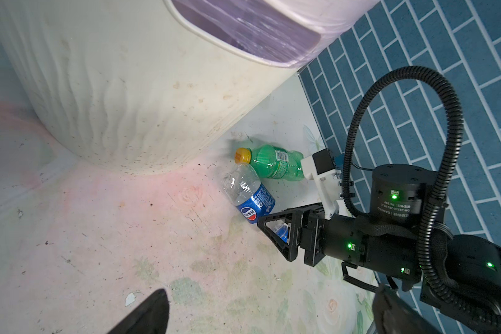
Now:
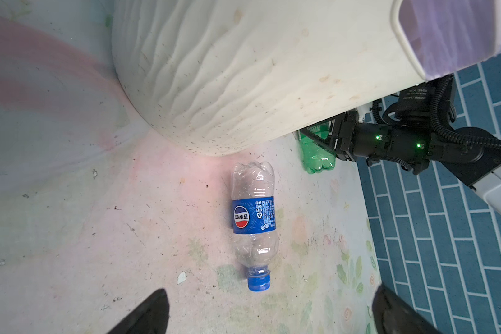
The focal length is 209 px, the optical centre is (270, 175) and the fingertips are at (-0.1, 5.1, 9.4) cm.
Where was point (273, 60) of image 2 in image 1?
[120, 78]
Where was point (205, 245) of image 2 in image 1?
[155, 263]
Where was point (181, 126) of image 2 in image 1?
[101, 153]
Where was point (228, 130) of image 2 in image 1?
[141, 148]
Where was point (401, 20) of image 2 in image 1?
[190, 21]
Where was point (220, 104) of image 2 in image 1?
[114, 126]
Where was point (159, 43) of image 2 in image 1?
[35, 80]
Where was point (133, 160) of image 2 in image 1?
[64, 193]
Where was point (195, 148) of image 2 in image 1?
[129, 170]
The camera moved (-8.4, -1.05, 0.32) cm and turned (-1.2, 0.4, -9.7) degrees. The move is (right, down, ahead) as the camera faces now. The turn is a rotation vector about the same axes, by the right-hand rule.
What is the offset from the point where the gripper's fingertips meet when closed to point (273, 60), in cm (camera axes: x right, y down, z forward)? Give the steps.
Same point in image 1: (120, 78)
Lens distortion: small
Without the rotation = (120, 78) rotated by (1.2, -0.4, 9.7) degrees = (135, 48)
Disparity in x = 135 - 273 = -138 px
Pixels from centre = 135 - 270 = -135 px
Depth = (focal length · move right - pixels from centre · move ahead) / disparity = (209 · (-8.4) - (-135) · 0.32) / (-138) = (-1755.6 - (-43.2)) / (-138) = -1712.4 / (-138) = 12.4 cm
Right of the camera ≈ 0.2 cm
Down from the camera ≈ -6.3 cm
Offset = (right, down, depth) - fingertips = (0.2, -6.3, 12.4) - (-0.1, 5.1, 9.4) = (0.3, -11.4, 3.0) cm
If I closed now, would that point be between the fingertips? no
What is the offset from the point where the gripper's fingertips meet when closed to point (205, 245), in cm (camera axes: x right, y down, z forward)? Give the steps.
Same point in image 1: (155, 263)
Lens distortion: small
Without the rotation = (155, 263) rotated by (1.2, -0.4, 9.7) degrees = (141, 238)
Disparity in x = 141 - 205 = -64 px
Pixels from centre = 141 - 270 = -129 px
Depth = (focal length · move right - pixels from centre · move ahead) / disparity = (209 · (-8.4) - (-129) · 0.32) / (-64) = (-1755.6 - (-41.28)) / (-64) = -1714.32 / (-64) = 26.8 cm
Right of the camera ≈ -8.2 cm
Down from the camera ≈ 8.4 cm
Offset = (right, down, depth) - fingertips = (-8.2, 8.4, 26.8) - (-0.1, 5.1, 9.4) = (-8.1, 3.3, 17.4) cm
If I closed now, would that point be between the fingertips? no
